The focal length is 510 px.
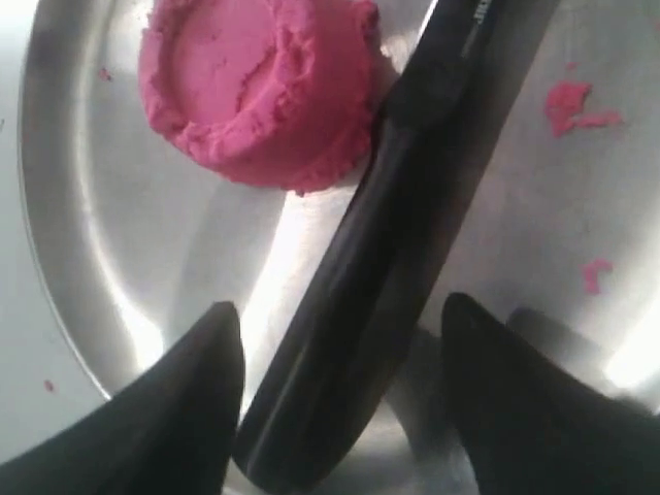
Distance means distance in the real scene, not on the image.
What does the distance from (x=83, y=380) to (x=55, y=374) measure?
0.016 m

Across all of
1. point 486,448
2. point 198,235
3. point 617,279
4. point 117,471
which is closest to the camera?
point 117,471

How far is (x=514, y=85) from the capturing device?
126 mm

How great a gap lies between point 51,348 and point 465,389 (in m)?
0.165

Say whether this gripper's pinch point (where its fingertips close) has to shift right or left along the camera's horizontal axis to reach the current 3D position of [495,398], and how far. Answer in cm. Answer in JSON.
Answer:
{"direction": "right", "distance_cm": 2.9}

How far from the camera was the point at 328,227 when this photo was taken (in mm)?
147

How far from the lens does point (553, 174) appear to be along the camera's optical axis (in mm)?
124

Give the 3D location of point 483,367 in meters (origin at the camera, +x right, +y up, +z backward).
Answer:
(0.028, -0.026, -0.093)

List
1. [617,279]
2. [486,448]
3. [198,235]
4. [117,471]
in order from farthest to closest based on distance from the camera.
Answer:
[198,235] > [617,279] > [486,448] > [117,471]

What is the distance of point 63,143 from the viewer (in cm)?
19.5

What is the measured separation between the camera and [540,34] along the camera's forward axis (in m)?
0.127

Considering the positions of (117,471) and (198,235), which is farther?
(198,235)

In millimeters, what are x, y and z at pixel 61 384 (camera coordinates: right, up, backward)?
(-98, -59, -189)

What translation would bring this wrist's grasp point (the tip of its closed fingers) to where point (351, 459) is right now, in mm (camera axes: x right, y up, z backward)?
(7, -31, -18)

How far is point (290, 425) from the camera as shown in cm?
12.0

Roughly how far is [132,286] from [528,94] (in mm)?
138

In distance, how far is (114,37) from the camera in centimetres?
19.3

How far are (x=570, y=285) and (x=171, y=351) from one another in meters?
0.090

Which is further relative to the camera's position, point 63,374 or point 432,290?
point 63,374

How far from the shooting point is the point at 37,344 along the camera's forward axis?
197mm

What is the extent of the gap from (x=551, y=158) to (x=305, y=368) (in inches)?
3.07

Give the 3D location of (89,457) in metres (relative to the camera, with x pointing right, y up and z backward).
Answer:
(-0.027, -0.027, -0.059)

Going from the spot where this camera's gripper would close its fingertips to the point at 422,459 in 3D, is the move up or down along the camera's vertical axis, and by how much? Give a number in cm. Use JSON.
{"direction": "down", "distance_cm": 2.8}

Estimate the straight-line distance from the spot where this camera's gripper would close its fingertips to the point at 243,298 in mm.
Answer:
46

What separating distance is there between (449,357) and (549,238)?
0.045m

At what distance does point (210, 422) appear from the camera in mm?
98

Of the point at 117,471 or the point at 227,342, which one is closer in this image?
the point at 117,471
